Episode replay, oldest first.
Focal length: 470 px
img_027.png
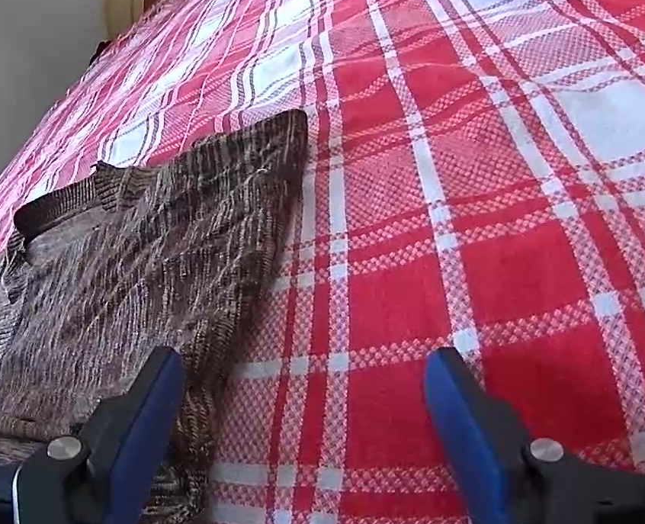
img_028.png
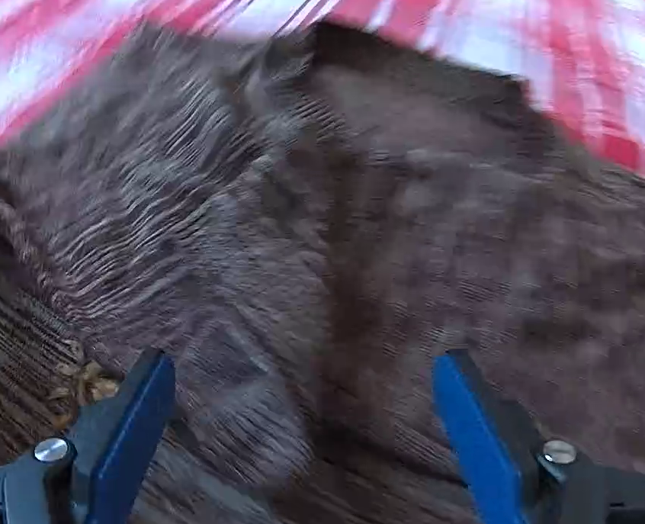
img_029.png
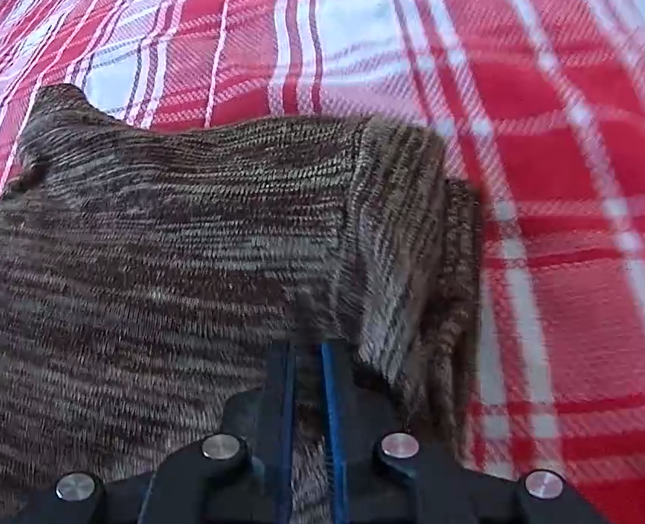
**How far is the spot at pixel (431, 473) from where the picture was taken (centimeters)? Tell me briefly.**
Approximately 7.1 cm.

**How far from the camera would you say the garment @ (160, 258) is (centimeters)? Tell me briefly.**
Maybe 14.9 cm.

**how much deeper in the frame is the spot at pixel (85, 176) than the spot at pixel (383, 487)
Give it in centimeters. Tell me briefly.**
Estimated 9.7 cm.

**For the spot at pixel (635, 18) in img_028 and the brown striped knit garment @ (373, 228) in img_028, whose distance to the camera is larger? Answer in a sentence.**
It would be the spot at pixel (635, 18) in img_028.

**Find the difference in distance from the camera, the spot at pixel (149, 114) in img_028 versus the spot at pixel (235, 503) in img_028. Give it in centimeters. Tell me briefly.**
Just about 10.0 cm.

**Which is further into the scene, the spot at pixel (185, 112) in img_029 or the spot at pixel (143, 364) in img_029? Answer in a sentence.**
The spot at pixel (185, 112) in img_029, it's more distant.

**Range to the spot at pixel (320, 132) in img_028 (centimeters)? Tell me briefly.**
Depth: 23.6 cm.

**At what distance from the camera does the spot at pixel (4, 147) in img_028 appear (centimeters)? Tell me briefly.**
Close to 22.5 cm.

